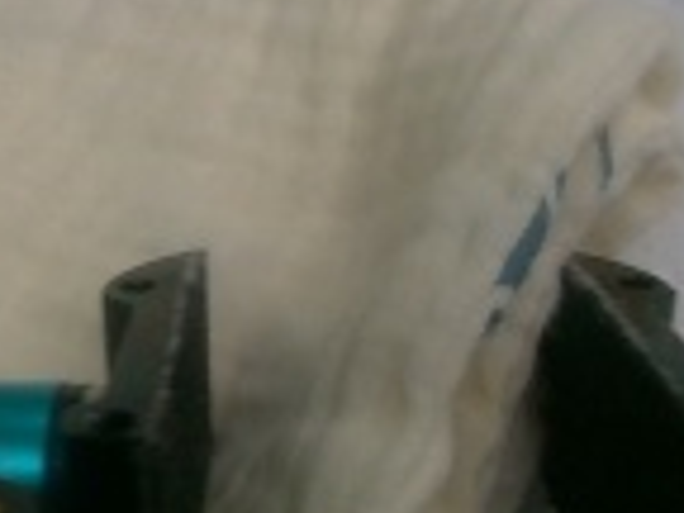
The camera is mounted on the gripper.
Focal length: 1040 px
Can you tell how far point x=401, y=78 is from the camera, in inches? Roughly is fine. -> Roughly 4 in
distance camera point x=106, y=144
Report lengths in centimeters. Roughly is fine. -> Roughly 11 cm
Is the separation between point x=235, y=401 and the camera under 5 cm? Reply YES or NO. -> NO
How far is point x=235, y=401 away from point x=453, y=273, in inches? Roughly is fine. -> Roughly 1 in
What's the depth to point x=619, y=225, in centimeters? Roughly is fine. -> Roughly 11 cm
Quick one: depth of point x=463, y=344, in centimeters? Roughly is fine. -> Roughly 9 cm
